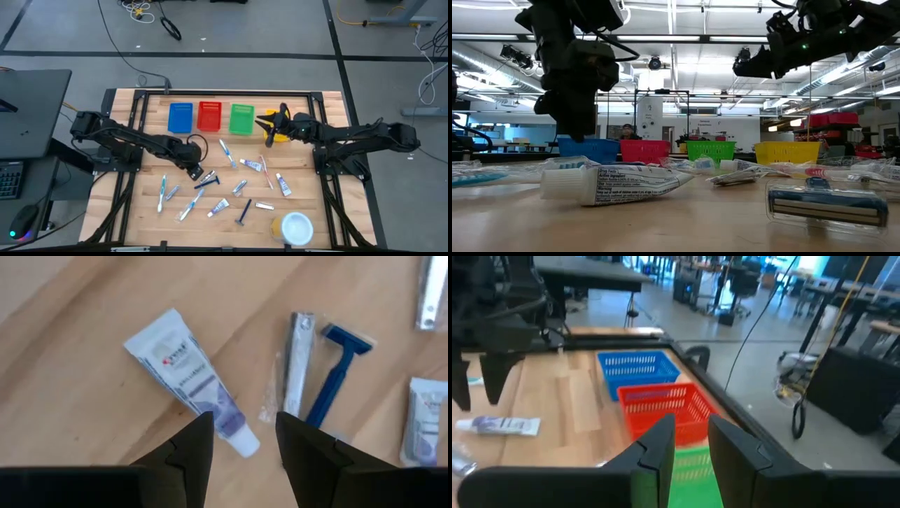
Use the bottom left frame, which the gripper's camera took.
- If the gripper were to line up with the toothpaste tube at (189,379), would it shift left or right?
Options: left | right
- left
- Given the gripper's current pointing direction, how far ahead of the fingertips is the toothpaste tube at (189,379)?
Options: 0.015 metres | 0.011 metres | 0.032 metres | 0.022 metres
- 0.032 metres
